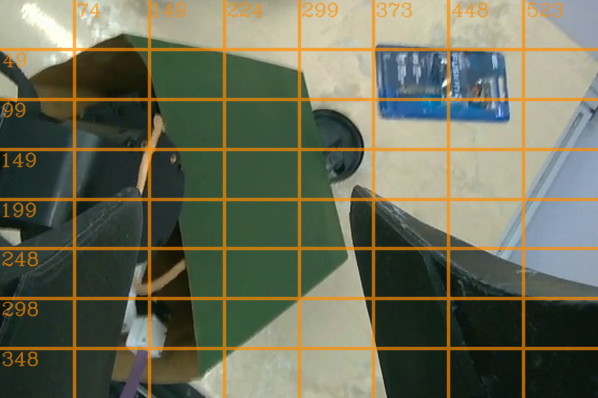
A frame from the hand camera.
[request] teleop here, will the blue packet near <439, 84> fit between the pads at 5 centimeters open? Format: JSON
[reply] {"value": false}
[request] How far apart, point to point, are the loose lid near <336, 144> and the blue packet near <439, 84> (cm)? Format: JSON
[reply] {"value_cm": 18.1}
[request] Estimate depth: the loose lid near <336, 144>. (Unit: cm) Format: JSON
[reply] {"value_cm": 54.2}
